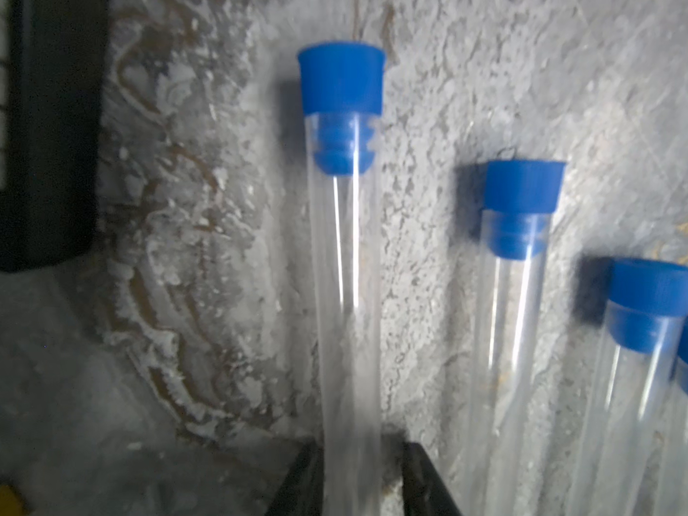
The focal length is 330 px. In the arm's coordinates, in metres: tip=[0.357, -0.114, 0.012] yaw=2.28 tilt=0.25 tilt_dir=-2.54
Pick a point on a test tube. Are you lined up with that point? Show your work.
Test tube: pixel (652, 286)
Spot straight below the gripper: (367, 463)
Error right in the picture ≈ 0.067 m
Error up in the picture ≈ 0.051 m
Picture right, in the arm's axes = (cos(yaw), sin(yaw)) = (cos(2.28), sin(2.28)) = (-0.651, 0.759)
Picture up, in the arm's axes = (-sin(yaw), cos(yaw)) = (-0.759, -0.651)
Move = error right × picture right + error up × picture up = 0.067 × (-0.651, 0.759) + 0.051 × (-0.759, -0.651) = (-0.082, 0.018) m
New position = tip + move = (0.357, -0.114) + (-0.082, 0.018) = (0.275, -0.096) m
Distance to move = √((-0.082)² + 0.018²) = 0.084 m
Lined up (within 0.02 m)? 0.084 ≥ 0.02, so no
